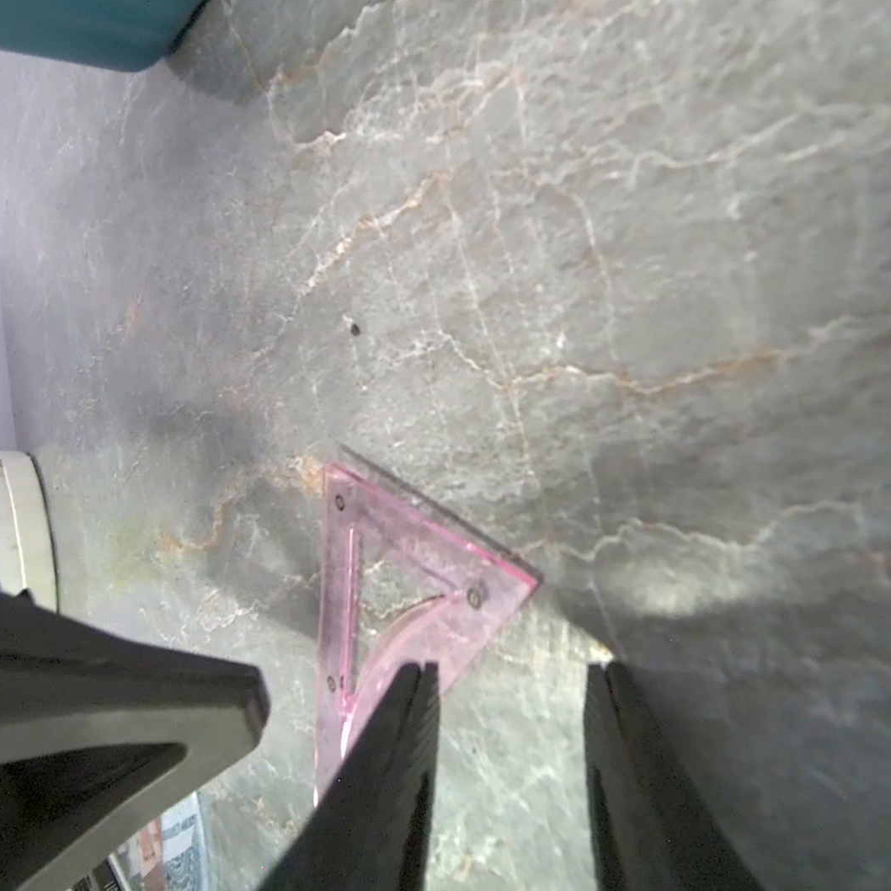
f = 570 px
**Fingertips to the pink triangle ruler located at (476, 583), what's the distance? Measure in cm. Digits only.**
2.9

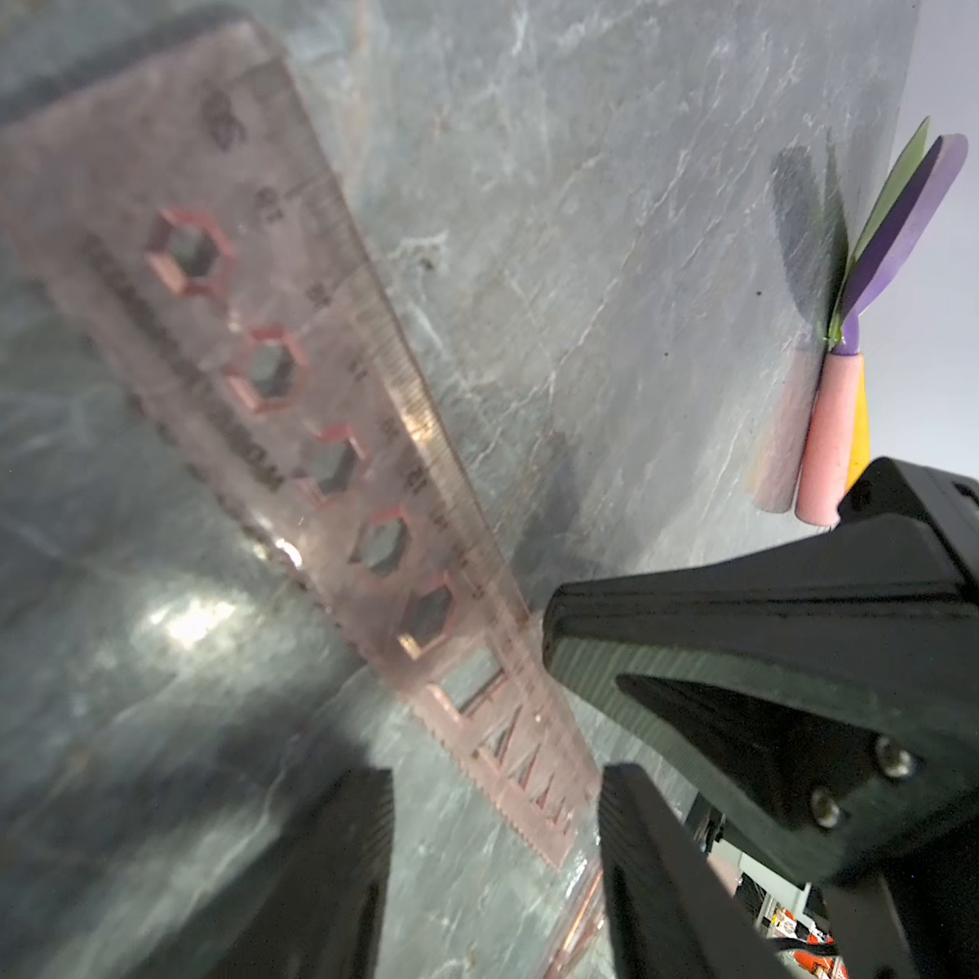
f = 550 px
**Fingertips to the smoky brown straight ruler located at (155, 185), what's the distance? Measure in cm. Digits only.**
9.3

